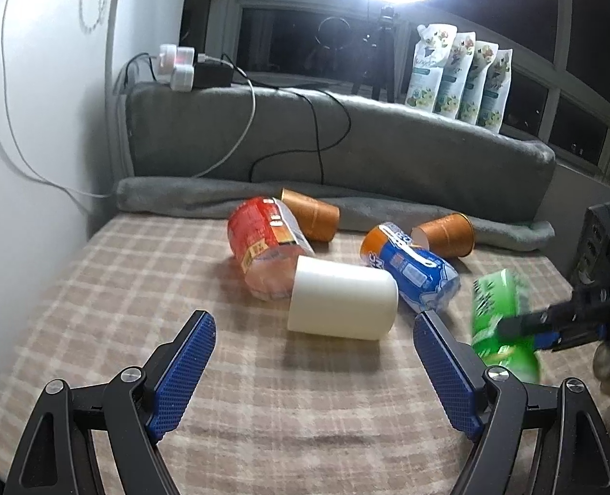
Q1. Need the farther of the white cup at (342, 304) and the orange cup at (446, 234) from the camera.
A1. The orange cup

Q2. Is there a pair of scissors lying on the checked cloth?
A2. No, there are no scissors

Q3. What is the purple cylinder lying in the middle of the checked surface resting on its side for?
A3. It's white, not purple; its purpose isn't clear

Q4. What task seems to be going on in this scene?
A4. Picking up or sorting cups and containers

